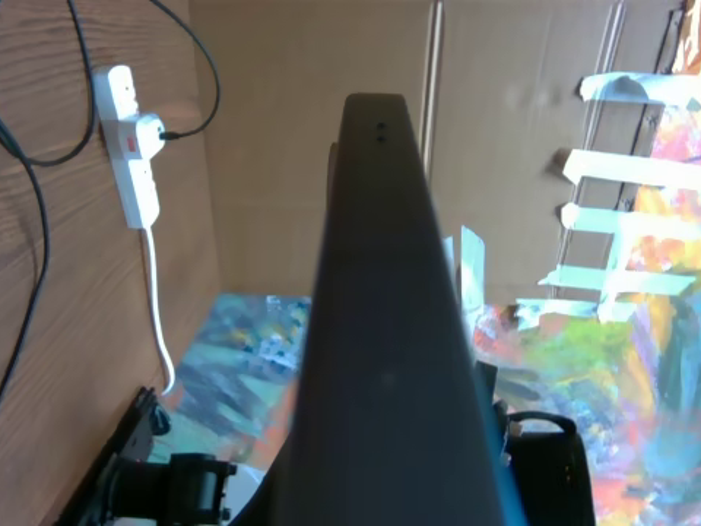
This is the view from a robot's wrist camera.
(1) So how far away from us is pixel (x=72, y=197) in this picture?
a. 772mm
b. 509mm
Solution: b
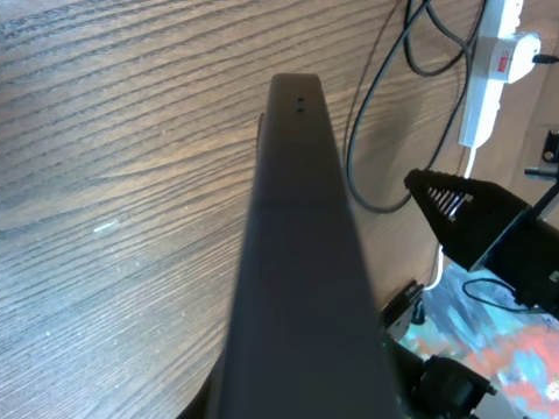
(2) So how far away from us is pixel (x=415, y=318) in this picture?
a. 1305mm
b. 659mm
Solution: b
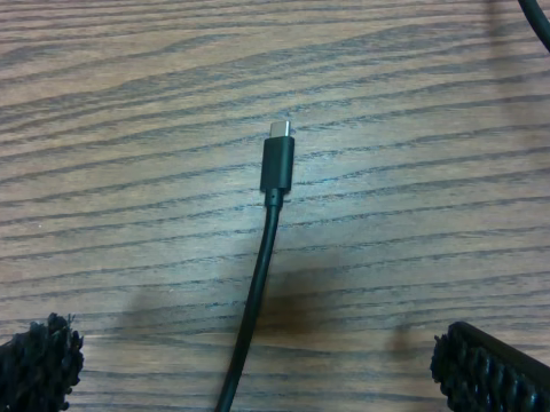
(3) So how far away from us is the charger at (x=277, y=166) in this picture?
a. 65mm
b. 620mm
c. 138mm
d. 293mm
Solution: c
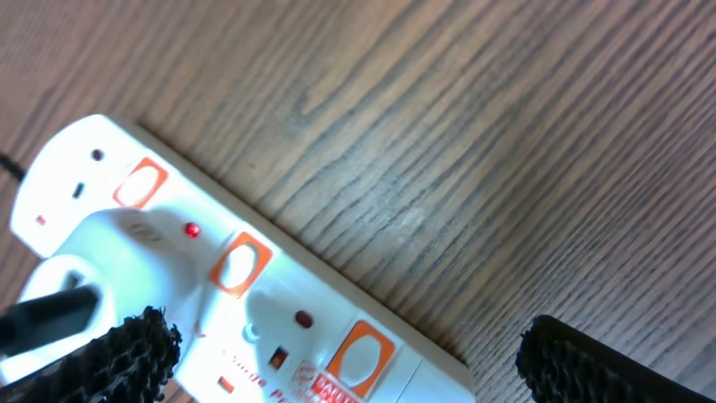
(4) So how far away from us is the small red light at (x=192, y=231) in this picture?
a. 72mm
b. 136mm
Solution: b
